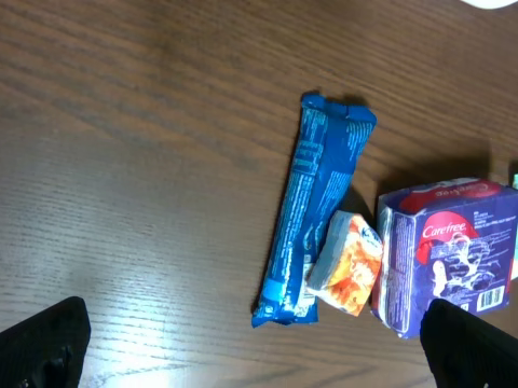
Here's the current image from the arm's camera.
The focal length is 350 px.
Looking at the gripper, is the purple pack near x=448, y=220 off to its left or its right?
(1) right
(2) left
1
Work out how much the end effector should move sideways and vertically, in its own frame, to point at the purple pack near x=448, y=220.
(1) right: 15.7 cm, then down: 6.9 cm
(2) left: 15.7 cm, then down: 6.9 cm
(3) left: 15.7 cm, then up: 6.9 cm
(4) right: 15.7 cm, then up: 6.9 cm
1
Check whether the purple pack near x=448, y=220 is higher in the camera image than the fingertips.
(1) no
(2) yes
2
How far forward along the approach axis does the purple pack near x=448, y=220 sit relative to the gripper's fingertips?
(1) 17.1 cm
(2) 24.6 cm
1
